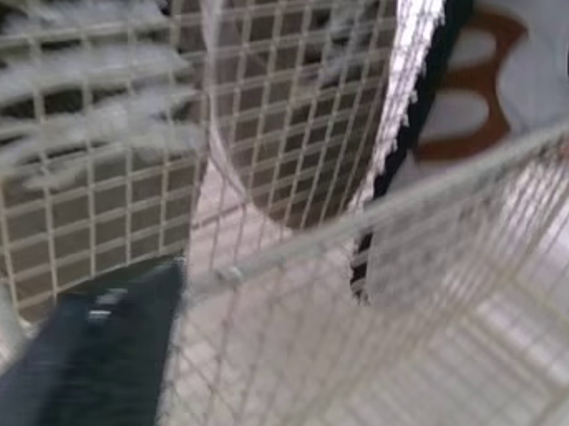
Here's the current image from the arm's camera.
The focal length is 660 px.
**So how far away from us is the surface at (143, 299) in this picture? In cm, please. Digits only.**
8.2

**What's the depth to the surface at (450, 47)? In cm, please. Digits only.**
25.1

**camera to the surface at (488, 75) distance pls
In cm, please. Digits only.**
24.4

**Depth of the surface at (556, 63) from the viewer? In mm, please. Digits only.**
234

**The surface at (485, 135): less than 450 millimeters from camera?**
Yes

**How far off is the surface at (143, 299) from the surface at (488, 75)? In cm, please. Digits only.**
19.7

